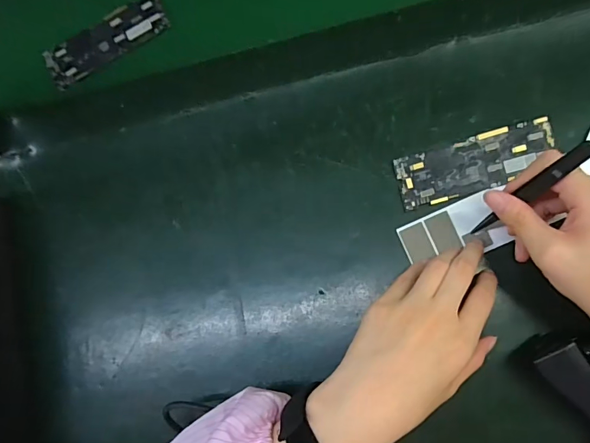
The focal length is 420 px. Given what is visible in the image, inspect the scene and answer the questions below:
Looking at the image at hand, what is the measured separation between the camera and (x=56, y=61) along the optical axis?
44.2cm

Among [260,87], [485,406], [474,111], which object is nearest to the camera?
[485,406]

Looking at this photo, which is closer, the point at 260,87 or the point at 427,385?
the point at 427,385

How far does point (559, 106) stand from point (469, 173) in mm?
88

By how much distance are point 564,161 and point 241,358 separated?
0.901ft

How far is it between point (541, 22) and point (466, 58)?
0.063m

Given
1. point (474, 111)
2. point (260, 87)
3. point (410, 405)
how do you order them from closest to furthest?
point (410, 405) < point (474, 111) < point (260, 87)

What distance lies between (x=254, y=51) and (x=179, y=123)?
0.091 meters

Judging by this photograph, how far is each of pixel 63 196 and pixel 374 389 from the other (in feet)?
1.084

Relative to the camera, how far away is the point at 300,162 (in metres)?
0.368

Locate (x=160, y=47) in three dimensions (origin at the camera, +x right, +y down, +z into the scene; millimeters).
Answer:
(-121, -156, 430)

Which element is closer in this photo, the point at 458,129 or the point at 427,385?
the point at 427,385

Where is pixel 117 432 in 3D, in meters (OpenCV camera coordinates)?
(-0.155, 0.187, 0.364)

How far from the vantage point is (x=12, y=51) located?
1.762ft

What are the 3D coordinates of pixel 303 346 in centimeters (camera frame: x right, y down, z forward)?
(0.8, 10.3, 33.5)

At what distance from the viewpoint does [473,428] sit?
294 millimetres

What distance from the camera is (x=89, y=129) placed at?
0.419 metres

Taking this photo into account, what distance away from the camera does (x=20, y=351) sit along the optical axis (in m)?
0.375

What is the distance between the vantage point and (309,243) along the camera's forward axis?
353 mm

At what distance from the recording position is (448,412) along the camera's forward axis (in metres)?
0.302

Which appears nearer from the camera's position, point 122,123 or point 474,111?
point 474,111

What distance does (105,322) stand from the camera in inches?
14.82

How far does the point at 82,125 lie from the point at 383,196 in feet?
0.928
